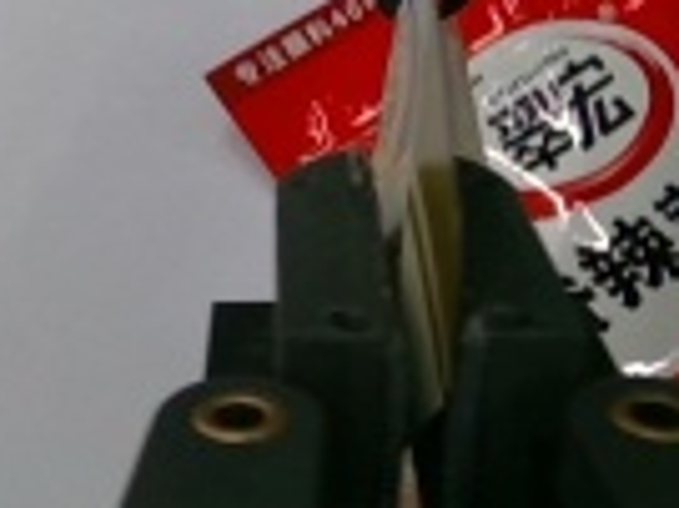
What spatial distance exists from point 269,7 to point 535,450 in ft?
1.011

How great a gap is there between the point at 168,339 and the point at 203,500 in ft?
0.835

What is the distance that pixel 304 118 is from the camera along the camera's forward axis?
0.335m

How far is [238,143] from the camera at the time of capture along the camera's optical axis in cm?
34.6

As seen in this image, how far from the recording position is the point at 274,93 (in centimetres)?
33.6

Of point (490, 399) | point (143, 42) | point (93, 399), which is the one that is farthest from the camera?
point (143, 42)

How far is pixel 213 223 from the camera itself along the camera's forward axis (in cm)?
33.3

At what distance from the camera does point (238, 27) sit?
36.9 cm

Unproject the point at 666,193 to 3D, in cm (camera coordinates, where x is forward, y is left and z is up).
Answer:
(31.3, -9.1, 1.7)

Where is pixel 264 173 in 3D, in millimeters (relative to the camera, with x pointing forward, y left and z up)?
(339, 24, 25)

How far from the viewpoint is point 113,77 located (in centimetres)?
36.4

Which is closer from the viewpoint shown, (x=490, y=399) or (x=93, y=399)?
(x=490, y=399)

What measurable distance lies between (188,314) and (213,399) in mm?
247

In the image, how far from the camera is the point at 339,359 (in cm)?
8.0

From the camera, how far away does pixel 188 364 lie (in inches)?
12.26

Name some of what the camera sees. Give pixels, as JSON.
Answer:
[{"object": "thin film", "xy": [425, 148]}]

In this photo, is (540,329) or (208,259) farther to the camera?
(208,259)

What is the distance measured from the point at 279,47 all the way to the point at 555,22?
88 mm
